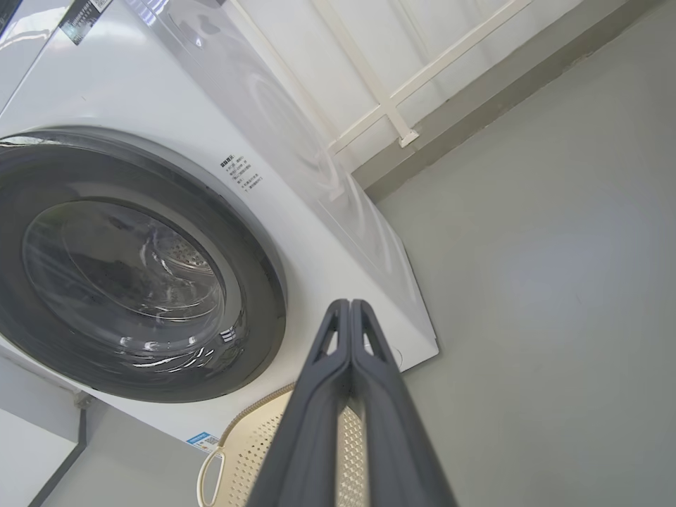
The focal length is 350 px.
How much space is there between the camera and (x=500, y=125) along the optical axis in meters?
0.998

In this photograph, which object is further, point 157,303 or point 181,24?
point 157,303

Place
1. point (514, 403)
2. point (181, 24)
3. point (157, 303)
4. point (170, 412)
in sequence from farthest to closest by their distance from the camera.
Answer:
point (170, 412), point (157, 303), point (514, 403), point (181, 24)

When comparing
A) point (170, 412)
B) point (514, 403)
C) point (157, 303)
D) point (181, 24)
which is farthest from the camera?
point (170, 412)

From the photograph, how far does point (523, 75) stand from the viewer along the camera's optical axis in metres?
0.972

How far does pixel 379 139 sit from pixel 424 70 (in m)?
0.247

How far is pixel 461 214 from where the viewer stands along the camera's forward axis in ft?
2.749

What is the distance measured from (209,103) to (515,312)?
54.2 cm

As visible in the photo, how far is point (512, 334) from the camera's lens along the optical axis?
0.546m

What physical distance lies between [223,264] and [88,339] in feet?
1.018

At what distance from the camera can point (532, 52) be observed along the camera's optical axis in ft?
3.348

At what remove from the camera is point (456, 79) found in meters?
1.157

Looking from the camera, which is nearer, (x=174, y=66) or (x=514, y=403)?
(x=174, y=66)

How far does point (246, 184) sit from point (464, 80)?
104.9 cm

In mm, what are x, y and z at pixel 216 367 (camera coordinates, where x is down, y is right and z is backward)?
(184, -195, -553)

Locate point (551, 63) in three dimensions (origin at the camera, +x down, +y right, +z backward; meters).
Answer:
(-0.547, 0.614, -0.963)

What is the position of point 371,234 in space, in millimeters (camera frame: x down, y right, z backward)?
(-33, 60, -621)

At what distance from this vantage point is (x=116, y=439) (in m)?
1.233

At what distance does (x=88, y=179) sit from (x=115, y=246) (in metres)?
0.126

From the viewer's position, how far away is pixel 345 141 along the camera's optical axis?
1.098 m

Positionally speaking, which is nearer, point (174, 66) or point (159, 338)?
point (174, 66)

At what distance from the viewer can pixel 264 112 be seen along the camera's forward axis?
492 millimetres

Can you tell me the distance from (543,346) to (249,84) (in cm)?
57.9
